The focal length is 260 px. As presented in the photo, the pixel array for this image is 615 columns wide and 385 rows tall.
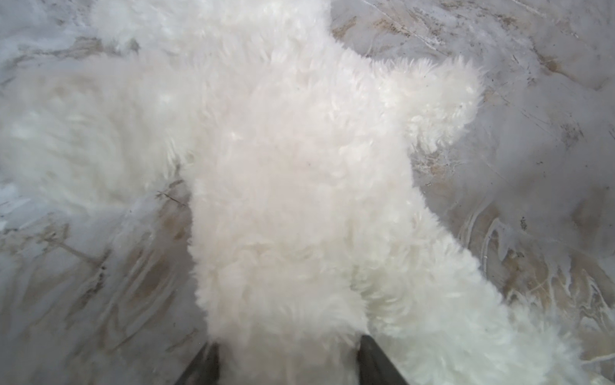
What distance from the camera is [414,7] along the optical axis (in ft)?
0.863

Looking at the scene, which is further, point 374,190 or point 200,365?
point 374,190

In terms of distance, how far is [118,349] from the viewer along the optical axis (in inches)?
5.00

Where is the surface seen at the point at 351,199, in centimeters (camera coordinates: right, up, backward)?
(1.9, -0.3, -11.3)

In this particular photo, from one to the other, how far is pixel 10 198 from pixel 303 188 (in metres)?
0.170

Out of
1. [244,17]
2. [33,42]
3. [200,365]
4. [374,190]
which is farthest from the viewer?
[33,42]

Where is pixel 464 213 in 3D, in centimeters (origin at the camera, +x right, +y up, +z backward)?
(11.9, -1.6, -20.6)

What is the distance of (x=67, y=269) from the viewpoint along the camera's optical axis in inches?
5.20

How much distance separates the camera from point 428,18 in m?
0.263

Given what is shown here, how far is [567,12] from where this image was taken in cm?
31.9

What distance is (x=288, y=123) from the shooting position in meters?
0.118

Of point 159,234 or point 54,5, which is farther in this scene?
point 54,5

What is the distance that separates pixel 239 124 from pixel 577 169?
30.0cm

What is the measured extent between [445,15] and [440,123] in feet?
0.565

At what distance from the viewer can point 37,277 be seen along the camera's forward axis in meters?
0.127

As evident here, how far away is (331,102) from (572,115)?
27.9 centimetres

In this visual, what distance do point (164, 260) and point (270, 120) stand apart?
0.100 metres

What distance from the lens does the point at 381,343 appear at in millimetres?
99

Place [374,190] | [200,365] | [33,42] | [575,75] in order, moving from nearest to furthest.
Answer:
[200,365], [374,190], [33,42], [575,75]

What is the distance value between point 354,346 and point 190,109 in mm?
119

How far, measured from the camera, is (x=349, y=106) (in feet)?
0.428

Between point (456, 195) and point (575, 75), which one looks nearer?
point (456, 195)

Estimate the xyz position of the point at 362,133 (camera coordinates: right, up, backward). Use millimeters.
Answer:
(26, 25, -127)
